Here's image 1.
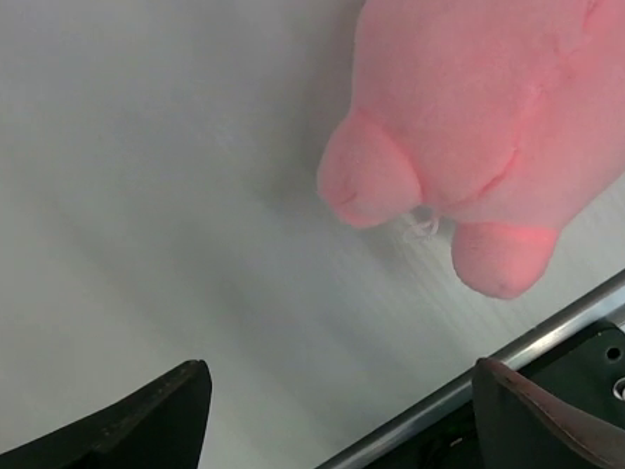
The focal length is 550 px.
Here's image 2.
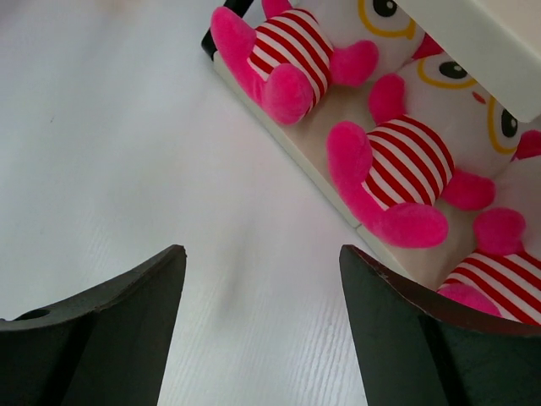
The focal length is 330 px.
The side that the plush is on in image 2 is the right.
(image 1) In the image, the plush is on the right.
